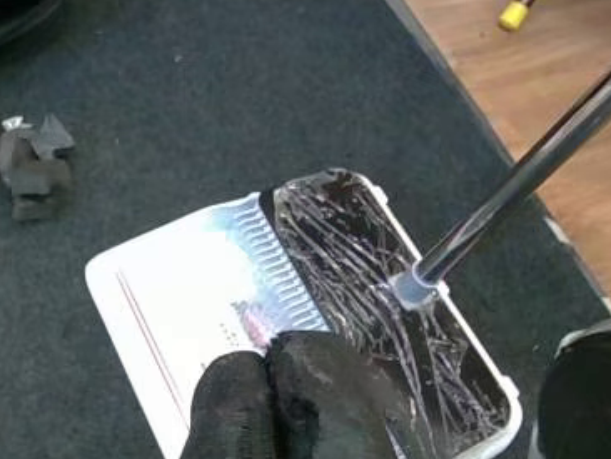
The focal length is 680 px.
pixel x=291, y=274–the tray at pixel x=191, y=282 distance (inches): 3.4
pixel x=281, y=24–pixel x=456, y=419 distance (inches): 18.1
pixel x=292, y=32–pixel x=555, y=127 distance (inches): 16.2
pixel x=212, y=69–pixel x=423, y=134 distance (inches): 8.7
the tray at pixel x=191, y=282 camera depth (inches): 20.4
